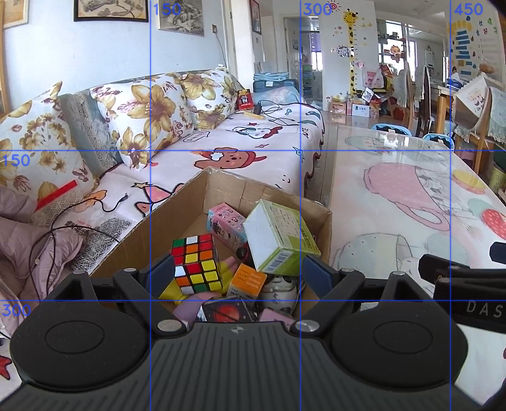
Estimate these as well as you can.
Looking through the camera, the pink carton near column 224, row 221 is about 13.9 in away.
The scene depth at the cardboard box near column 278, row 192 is 14.1 in.
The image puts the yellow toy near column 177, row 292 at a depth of 10.3 in.
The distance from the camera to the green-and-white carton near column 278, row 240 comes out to 9.8 in.
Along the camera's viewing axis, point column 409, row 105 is 76.8 in out.
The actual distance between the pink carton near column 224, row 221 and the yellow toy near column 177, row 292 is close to 5.2 in.
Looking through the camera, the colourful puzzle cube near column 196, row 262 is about 9.3 in away.
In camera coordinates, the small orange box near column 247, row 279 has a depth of 10.1 in.
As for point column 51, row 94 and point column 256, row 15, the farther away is point column 256, row 15.
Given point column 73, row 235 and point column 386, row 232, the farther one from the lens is point column 73, row 235.
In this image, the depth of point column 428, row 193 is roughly 16.9 in.
